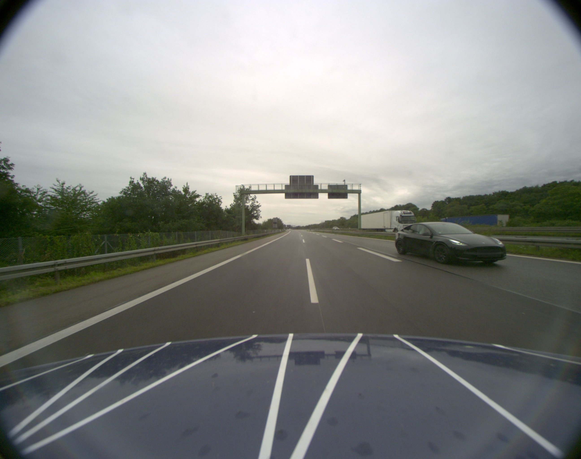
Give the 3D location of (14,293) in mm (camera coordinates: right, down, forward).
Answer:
(-7189, 1594, 5283)

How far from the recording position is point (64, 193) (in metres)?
25.2

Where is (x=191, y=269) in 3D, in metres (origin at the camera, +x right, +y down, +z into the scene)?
(-4.38, 1.65, 8.96)

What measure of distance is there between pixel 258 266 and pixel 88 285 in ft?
18.3

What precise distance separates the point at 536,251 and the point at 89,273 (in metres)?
19.7

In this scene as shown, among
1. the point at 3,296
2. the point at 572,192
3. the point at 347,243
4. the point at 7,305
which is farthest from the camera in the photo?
the point at 572,192

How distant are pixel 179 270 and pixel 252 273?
12.1 feet

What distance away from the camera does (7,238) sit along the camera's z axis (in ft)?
35.1

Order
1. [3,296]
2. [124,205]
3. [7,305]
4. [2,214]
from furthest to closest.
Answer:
1. [124,205]
2. [2,214]
3. [3,296]
4. [7,305]

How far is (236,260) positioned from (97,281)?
18.1 feet

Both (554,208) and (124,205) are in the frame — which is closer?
(124,205)

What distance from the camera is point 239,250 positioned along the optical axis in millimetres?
16494

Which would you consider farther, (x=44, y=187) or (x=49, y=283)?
(x=44, y=187)

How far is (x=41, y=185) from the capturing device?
81.5 ft

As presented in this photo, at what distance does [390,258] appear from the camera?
9854 millimetres

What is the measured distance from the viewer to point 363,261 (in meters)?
9.33

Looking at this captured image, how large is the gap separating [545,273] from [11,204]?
21.7 meters

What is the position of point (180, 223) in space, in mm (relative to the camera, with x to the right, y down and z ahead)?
(-12817, -992, 23490)

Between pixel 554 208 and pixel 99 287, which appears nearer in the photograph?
pixel 99 287

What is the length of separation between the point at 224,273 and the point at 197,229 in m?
19.7

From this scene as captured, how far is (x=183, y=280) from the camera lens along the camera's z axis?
6.98m

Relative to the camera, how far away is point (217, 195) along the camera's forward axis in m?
37.5

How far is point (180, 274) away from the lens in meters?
7.99
